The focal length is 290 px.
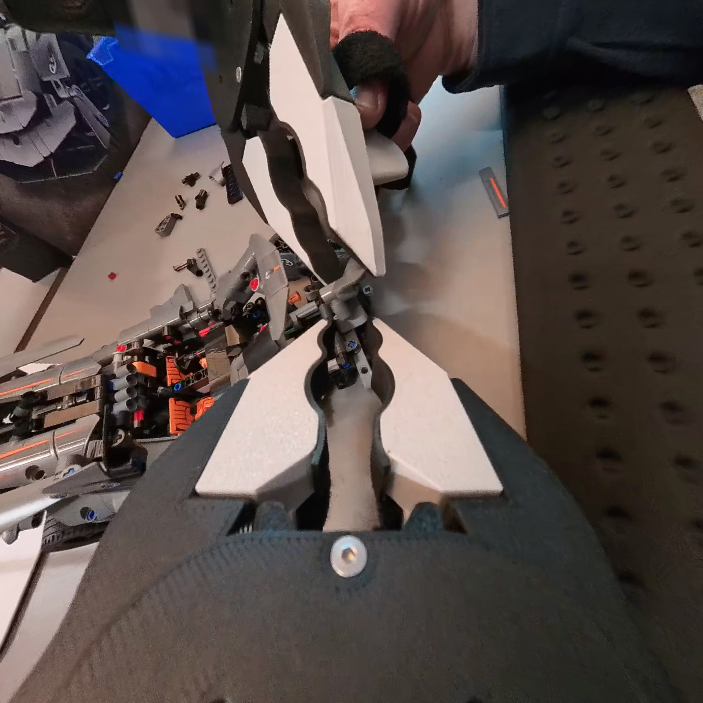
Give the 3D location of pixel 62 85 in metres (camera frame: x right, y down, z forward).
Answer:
(-0.361, -0.333, 0.369)

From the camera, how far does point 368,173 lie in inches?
4.56

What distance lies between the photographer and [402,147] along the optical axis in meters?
0.18

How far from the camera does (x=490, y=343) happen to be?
6.86 inches

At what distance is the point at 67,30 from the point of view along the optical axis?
0.12m

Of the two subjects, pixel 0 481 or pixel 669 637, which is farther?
pixel 0 481

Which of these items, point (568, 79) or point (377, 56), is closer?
point (377, 56)

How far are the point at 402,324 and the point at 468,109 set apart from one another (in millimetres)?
209

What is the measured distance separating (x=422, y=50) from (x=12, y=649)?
46.0cm

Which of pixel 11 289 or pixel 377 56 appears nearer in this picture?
pixel 377 56

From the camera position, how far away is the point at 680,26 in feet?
0.53

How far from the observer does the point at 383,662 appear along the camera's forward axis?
39mm

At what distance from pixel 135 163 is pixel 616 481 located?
0.62m

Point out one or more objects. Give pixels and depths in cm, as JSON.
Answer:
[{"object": "small grey Technic assembly", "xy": [348, 355], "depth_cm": 16.2}, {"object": "white table", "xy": [449, 266], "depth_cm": 20.3}, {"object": "blue bin", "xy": [159, 84], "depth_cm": 35.0}]

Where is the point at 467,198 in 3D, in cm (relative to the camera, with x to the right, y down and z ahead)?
(8.6, -11.3, 21.9)

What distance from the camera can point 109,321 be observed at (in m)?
0.30

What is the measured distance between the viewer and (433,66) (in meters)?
0.18

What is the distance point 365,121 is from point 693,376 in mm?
174
